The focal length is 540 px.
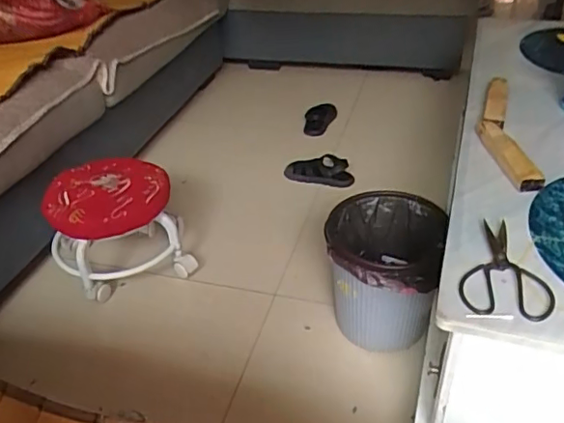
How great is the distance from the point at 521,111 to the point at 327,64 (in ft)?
3.918

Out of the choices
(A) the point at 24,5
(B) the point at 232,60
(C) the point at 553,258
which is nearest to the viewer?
(C) the point at 553,258

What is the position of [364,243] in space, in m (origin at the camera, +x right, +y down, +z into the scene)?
(0.186, 0.073, 1.216)

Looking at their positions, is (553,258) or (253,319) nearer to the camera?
(553,258)

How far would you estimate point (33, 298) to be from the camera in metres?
1.306

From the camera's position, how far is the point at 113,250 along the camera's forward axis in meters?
1.428

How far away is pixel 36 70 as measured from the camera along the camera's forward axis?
4.344 ft

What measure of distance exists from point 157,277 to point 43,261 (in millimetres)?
292

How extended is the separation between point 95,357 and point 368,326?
604 millimetres

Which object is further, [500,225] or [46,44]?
[46,44]

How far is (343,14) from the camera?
2054 millimetres

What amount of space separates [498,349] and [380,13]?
1636mm

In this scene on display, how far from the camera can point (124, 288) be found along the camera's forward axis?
53.78 inches

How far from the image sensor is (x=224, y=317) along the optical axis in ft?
4.182

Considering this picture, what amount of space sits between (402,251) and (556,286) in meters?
0.481

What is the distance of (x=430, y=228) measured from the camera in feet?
3.760

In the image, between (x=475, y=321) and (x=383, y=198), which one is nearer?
(x=475, y=321)

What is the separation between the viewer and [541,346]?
67.5 cm

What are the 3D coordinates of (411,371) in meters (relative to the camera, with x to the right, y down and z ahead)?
(0.256, 0.315, 1.064)

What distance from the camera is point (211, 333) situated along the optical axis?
1.219 meters

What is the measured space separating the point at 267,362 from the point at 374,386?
0.233 meters

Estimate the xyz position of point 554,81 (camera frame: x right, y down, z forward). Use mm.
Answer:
(654, -311, 1294)

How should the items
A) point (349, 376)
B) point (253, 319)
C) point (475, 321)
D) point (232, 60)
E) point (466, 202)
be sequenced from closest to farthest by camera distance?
point (475, 321)
point (466, 202)
point (349, 376)
point (253, 319)
point (232, 60)
